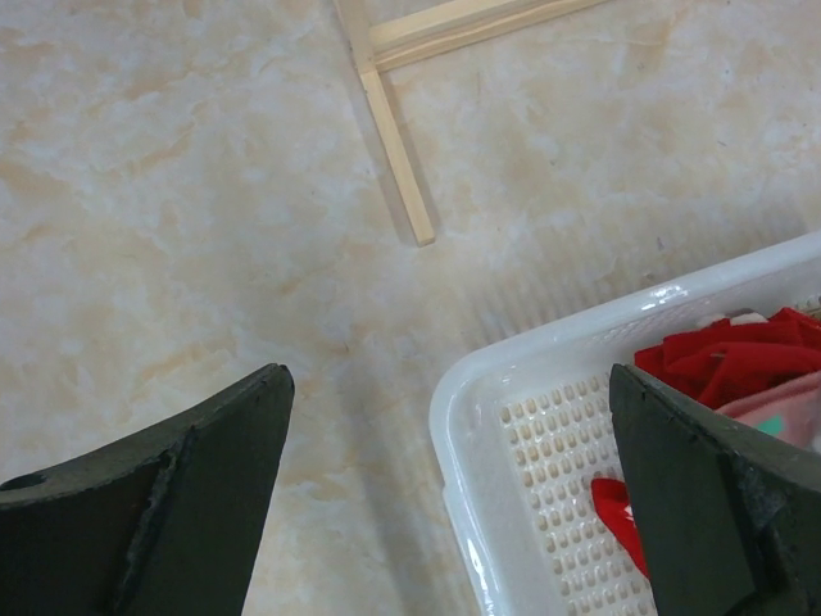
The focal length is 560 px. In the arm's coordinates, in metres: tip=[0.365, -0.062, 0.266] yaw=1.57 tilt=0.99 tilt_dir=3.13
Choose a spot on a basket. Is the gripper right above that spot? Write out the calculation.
Basket: at (521, 430)
Spot straight below the gripper: (444, 378)
Gap right in the image ≈ 0.055 m
Gap up in the image ≈ -0.037 m
Image right, in the arm's axes = (cos(yaw), sin(yaw)) = (cos(1.57), sin(1.57)) = (0.001, 1.000)
Image up, in the arm's axes = (-sin(yaw), cos(yaw)) = (-1.000, 0.001)
Move = gap right × image right + gap up × image up = 0.055 × (0.001, 1.000) + (-0.037) × (-1.000, 0.001) = (0.037, 0.055) m
New position = tip + move = (0.365, -0.062) + (0.037, 0.055) = (0.402, -0.007) m
Distance to move = √(0.037² + 0.055²) = 0.066 m
Lined up (within 0.02 m)? 0.066 ≥ 0.02, so no
